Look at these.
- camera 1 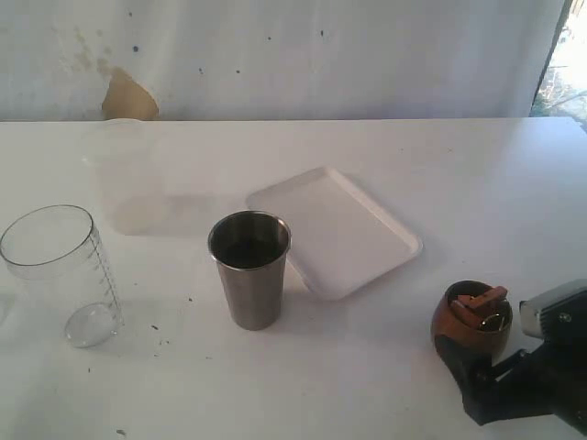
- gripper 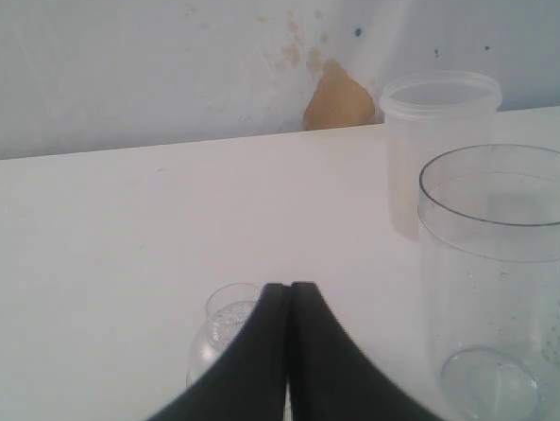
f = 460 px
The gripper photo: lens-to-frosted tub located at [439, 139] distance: 38.0 centimetres
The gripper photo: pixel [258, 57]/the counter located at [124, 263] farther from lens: pixel [258, 57]
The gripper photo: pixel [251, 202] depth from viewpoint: 51.3 centimetres
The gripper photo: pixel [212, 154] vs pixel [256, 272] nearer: pixel [256, 272]
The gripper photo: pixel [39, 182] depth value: 62.2 centimetres
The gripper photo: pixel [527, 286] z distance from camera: 21.5 centimetres
